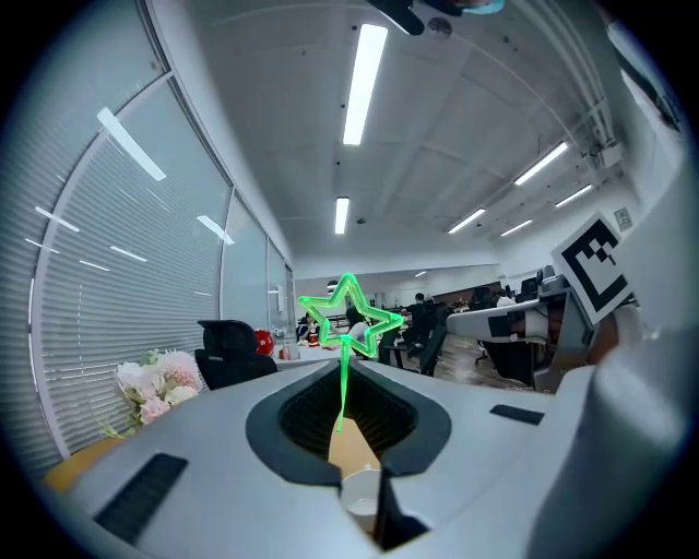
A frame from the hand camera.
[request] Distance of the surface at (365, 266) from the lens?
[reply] 16.0ft.
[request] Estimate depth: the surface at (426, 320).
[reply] 9.7ft.
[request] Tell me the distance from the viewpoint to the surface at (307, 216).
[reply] 12.3ft.
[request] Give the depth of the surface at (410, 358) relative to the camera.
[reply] 10.4ft.
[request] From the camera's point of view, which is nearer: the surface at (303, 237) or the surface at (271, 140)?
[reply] The surface at (271, 140).
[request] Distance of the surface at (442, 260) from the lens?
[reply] 17.2ft.
